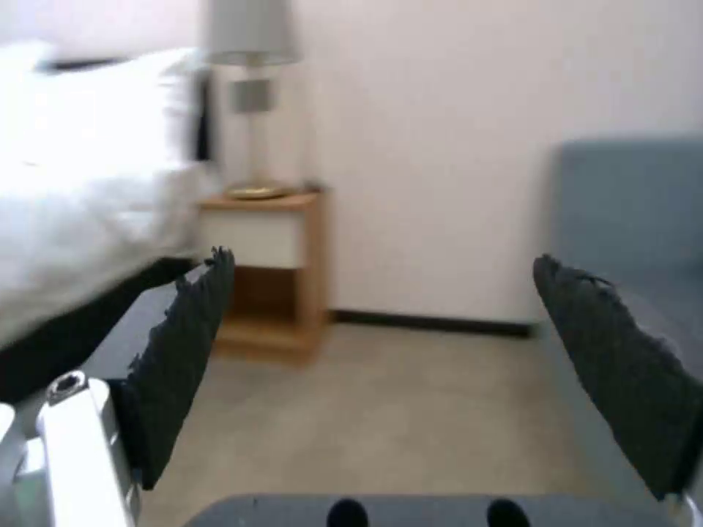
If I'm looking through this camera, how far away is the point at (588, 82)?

~1.176 m

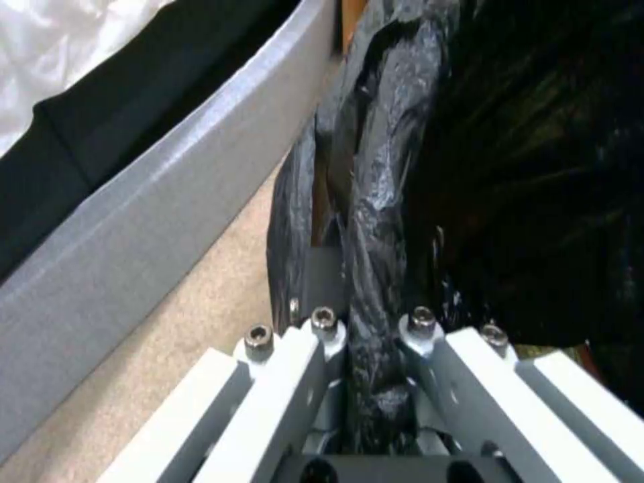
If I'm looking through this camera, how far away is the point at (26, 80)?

~0.321 m

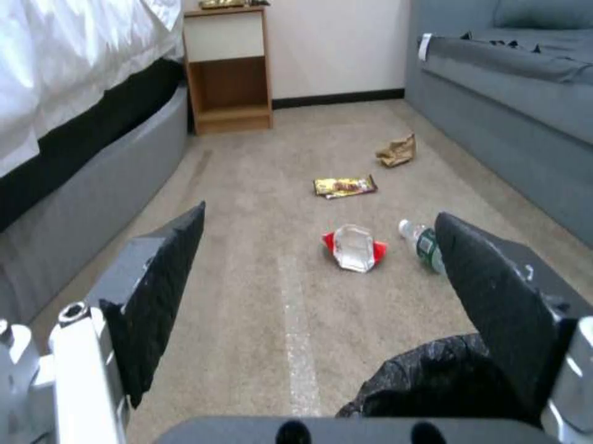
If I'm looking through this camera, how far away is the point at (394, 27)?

~1.725 m

